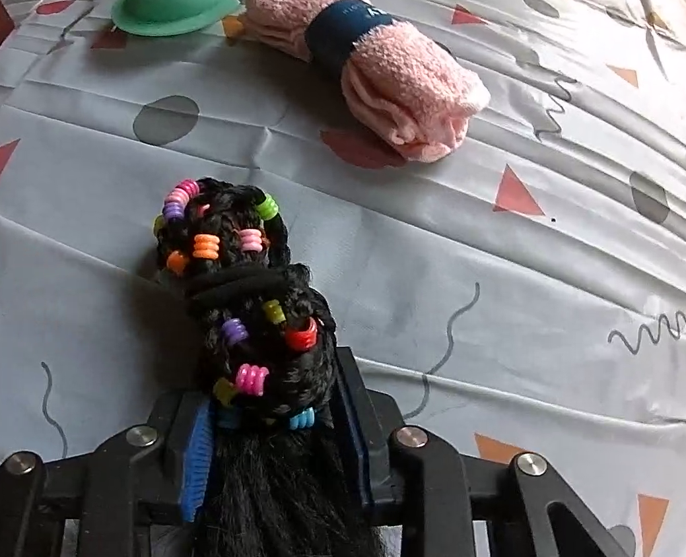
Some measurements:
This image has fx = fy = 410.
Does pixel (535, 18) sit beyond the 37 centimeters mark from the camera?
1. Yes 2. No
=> 2. No
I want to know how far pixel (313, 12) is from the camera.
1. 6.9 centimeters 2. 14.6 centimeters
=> 2. 14.6 centimeters
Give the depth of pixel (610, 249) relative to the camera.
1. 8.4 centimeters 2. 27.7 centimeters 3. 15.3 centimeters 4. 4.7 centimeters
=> 3. 15.3 centimeters
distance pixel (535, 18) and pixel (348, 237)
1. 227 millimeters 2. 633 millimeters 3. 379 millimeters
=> 1. 227 millimeters
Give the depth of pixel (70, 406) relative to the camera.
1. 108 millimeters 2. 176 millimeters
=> 1. 108 millimeters
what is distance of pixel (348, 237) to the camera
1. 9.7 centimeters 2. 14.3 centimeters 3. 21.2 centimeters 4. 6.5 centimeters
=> 2. 14.3 centimeters
